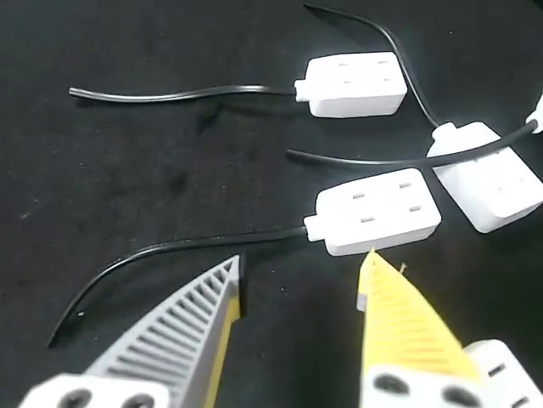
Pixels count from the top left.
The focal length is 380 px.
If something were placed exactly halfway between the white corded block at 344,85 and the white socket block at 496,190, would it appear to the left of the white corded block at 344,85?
No
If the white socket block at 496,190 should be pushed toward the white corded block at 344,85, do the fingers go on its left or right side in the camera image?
Right
